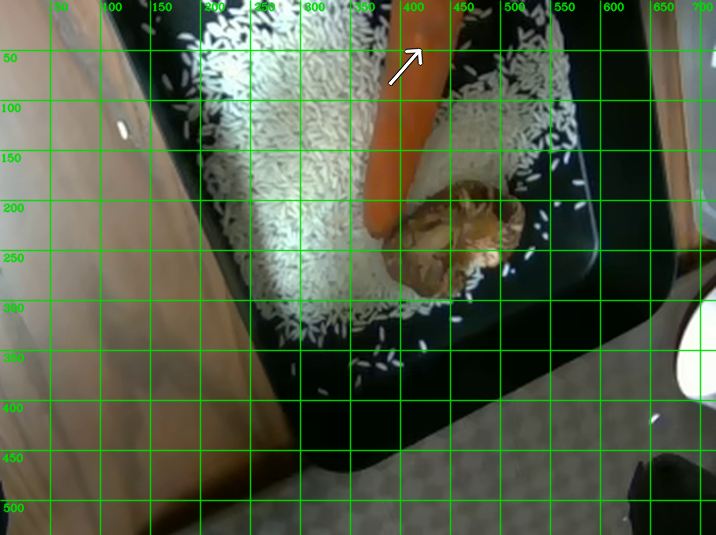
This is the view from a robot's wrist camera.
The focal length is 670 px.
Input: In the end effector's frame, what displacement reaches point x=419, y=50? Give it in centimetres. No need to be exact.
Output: right: 4 cm, up: 3 cm, forward: 18 cm
